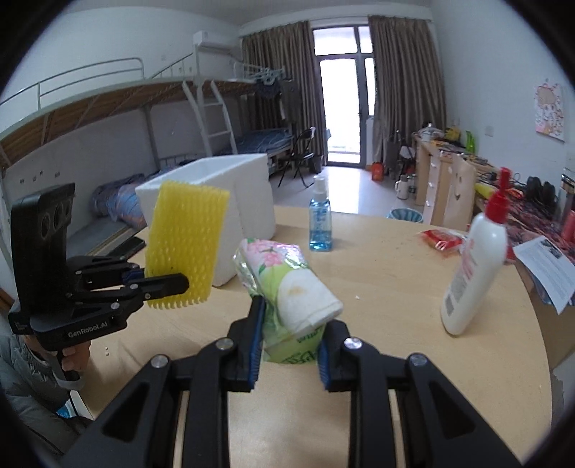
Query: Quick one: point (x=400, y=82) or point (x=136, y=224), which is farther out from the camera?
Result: point (x=400, y=82)
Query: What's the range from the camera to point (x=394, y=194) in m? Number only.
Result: 2.44
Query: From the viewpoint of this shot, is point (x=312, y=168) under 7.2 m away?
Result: Yep.
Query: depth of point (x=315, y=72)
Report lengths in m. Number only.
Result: 2.74
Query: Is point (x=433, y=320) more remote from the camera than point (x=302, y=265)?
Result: Yep.
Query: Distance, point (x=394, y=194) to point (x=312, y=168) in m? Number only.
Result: 1.32
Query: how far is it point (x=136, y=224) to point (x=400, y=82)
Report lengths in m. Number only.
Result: 3.66
